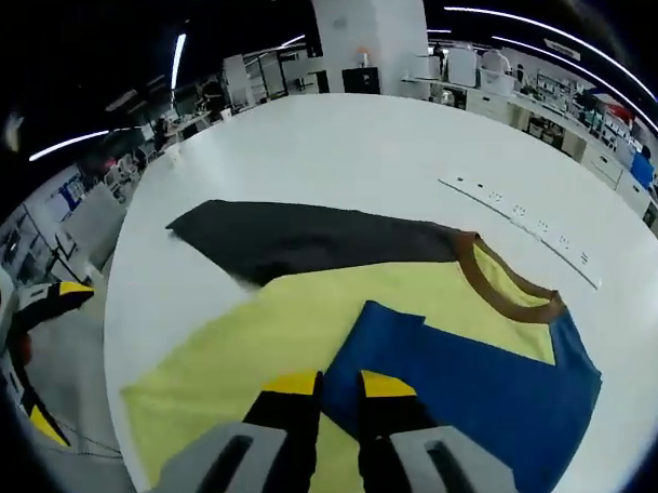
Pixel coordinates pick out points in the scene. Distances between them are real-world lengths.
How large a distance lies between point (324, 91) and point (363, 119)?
9.028ft

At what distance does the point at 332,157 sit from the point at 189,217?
0.29 metres

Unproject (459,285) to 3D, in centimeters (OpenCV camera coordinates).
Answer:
(12.0, 3.4, 18.3)

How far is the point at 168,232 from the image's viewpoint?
347 millimetres

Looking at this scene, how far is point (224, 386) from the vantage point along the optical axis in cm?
15.1

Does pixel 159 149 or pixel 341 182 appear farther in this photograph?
pixel 159 149

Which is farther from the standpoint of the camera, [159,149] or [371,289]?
[159,149]

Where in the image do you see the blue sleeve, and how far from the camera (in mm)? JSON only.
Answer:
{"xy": [474, 388], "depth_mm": 117}

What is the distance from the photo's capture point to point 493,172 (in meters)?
0.32

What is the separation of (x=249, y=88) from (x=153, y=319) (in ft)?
20.16

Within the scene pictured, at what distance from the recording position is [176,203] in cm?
43.1

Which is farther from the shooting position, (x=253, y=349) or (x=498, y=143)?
(x=498, y=143)

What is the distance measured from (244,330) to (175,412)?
11.4 cm

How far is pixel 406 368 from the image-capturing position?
0.463 feet

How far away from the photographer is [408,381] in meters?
0.13

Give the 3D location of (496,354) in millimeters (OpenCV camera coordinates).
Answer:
(134, 82, 130)

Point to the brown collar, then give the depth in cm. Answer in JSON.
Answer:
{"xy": [508, 296], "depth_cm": 16.2}

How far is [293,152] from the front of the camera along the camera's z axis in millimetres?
473

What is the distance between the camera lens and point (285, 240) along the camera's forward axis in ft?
0.86

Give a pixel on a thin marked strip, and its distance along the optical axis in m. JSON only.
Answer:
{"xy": [514, 221], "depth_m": 0.230}
